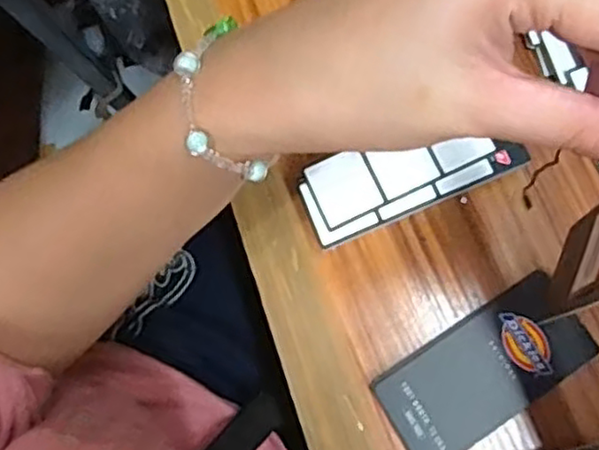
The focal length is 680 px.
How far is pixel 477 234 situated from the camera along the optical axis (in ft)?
1.249

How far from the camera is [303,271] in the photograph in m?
0.383

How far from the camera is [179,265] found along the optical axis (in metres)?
0.496

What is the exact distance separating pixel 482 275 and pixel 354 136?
21.6cm

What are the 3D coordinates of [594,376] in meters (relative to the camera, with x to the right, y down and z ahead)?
(0.154, 0.078, 0.361)

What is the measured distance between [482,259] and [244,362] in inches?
7.59

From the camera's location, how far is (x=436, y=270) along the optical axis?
379 millimetres

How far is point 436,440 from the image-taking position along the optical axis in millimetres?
353

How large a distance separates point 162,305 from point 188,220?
0.250 metres

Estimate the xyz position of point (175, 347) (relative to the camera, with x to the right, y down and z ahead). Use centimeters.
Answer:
(-8.1, 7.9, 48.3)

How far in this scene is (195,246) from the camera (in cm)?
49.5

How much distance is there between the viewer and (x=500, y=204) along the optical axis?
0.381m

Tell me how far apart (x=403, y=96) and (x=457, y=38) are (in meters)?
0.021

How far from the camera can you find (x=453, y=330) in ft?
1.194

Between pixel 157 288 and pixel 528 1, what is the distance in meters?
0.381

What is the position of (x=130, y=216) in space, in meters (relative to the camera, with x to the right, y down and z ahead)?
(-0.057, -0.004, 0.240)

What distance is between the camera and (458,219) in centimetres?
38.3
